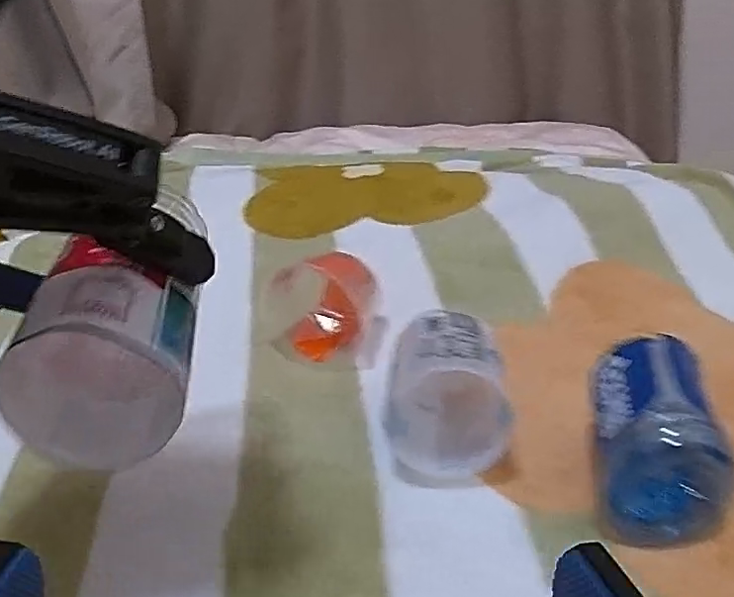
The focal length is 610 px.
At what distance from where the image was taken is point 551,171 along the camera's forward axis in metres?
0.588

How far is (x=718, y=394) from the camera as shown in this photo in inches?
12.07

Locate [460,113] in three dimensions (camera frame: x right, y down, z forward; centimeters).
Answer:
(15.7, -30.4, 96.7)

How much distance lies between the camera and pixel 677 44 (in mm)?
901

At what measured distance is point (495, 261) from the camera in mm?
447

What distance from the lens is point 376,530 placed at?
0.827ft

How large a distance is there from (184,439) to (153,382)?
0.153 meters

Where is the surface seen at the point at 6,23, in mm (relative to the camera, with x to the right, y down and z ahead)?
(-528, -442, 749)

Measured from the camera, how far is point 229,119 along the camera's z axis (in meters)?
0.995

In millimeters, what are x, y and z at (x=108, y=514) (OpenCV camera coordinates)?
(-125, 103, 265)

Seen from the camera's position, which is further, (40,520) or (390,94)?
(390,94)

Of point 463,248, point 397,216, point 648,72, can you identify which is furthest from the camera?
point 648,72

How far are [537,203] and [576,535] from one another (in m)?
0.338

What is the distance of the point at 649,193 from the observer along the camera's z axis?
20.35 inches

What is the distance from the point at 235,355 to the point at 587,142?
0.748 metres

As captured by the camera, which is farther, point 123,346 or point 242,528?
point 242,528

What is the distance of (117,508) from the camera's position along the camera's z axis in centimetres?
26.7

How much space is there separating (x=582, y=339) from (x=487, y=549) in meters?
0.167

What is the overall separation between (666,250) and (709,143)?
22.37 inches

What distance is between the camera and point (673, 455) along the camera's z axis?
21.6 cm

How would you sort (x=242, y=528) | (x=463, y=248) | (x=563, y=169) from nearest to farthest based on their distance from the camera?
(x=242, y=528) → (x=463, y=248) → (x=563, y=169)

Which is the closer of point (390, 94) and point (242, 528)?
point (242, 528)

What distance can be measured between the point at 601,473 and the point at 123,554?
216 mm
